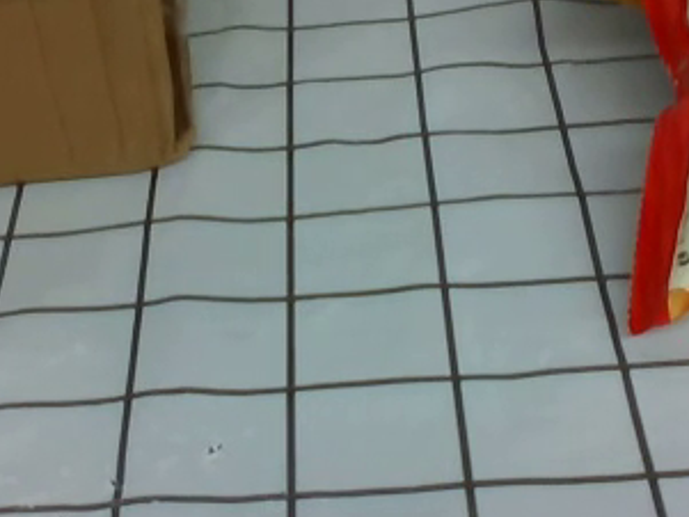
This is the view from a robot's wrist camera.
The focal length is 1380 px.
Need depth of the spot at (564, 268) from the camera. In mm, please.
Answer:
447 mm
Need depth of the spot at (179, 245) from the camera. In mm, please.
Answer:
463 mm
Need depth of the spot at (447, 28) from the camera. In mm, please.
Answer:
550 mm
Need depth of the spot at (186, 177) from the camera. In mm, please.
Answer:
489 mm
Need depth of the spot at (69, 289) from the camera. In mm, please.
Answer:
449 mm
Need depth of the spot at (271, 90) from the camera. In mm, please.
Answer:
526 mm
